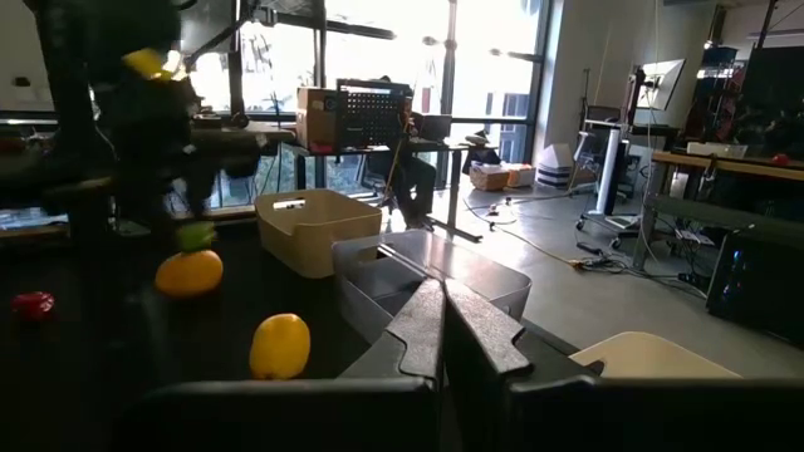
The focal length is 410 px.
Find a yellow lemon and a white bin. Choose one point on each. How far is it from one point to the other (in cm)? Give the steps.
Yellow lemon: at (280, 344), depth ≈ 34.9 cm
White bin: at (378, 283), depth ≈ 51.4 cm
Gap across the image ≈ 7.8 cm
Depth gap = 51.4 − 34.9 = 16.5 cm
Straight-line distance = √(gap across the image² + depth gap²) = √(7.8² + 16.5²) = 18.3 cm
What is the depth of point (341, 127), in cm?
212.7
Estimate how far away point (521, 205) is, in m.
4.337
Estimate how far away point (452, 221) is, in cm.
331.4
